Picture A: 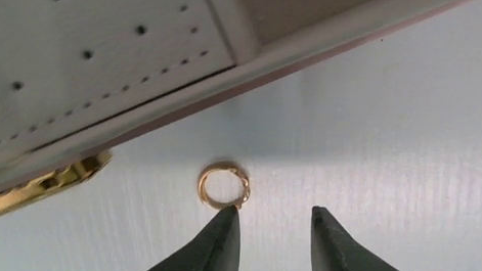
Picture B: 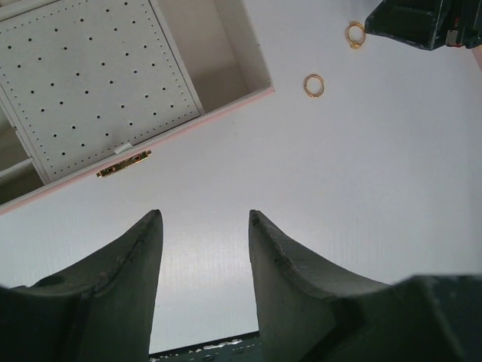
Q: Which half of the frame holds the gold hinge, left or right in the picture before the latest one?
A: Left
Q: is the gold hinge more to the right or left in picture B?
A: Left
